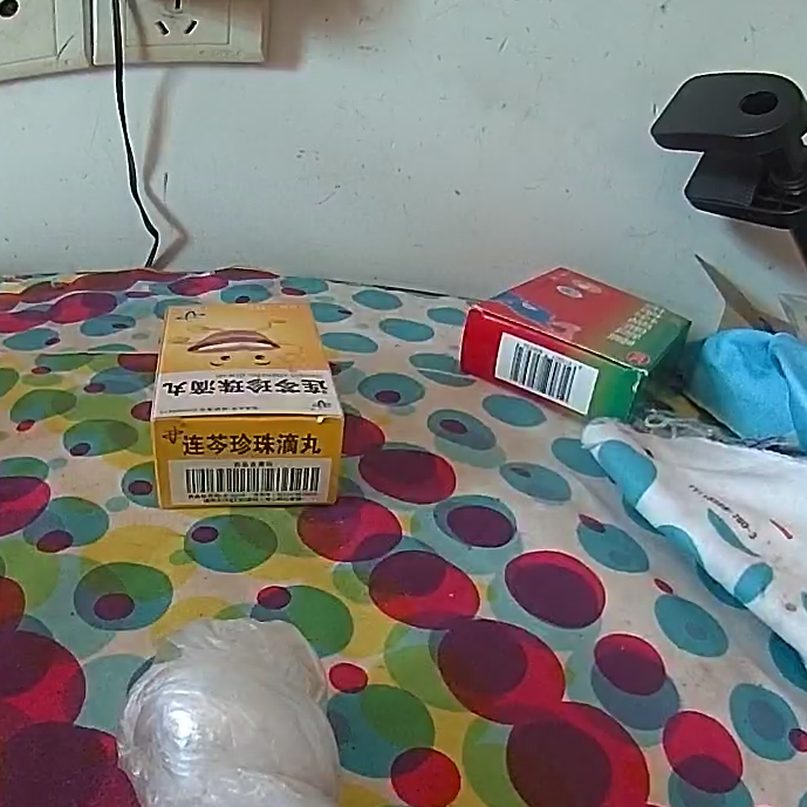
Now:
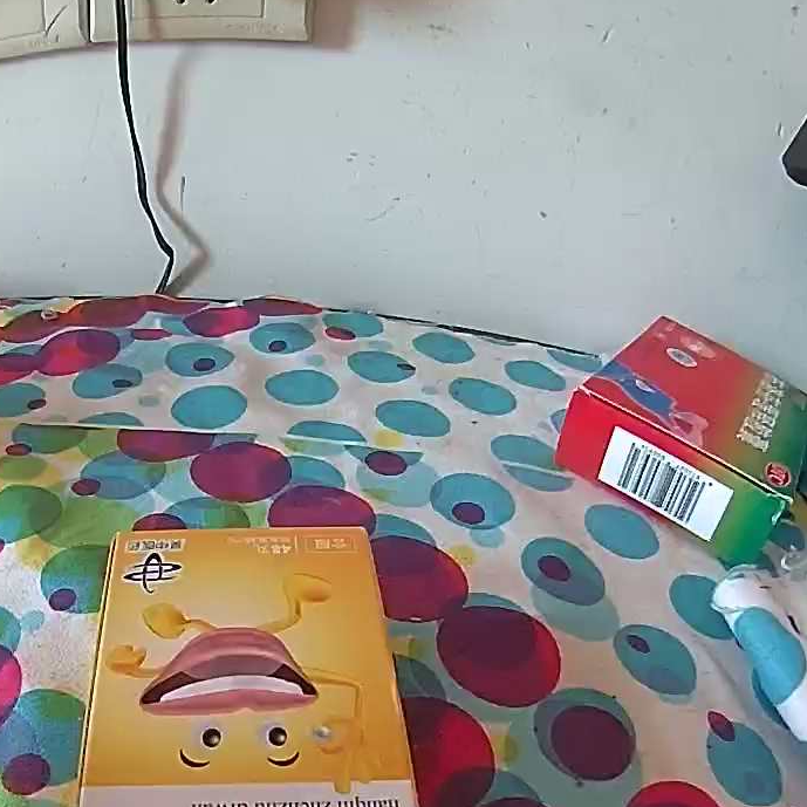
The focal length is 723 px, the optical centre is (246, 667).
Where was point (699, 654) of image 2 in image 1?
[575, 483]
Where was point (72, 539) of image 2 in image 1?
[85, 416]
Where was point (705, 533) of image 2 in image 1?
[582, 409]
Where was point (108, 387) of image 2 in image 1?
[108, 328]
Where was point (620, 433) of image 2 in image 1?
[506, 337]
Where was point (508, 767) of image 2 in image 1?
[412, 535]
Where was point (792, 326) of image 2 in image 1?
[680, 272]
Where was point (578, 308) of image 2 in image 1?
[491, 268]
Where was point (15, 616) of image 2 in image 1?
[44, 461]
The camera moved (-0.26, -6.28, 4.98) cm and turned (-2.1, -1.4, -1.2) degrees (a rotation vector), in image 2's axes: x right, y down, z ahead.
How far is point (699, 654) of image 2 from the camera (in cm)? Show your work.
Same point in image 1: (575, 483)
Lens distortion: too large to triangulate
Depth by eye ~ 15.9 cm
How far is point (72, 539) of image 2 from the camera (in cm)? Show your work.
Same point in image 1: (85, 416)
Lens distortion: too large to triangulate
Depth by eye ~ 18.3 cm
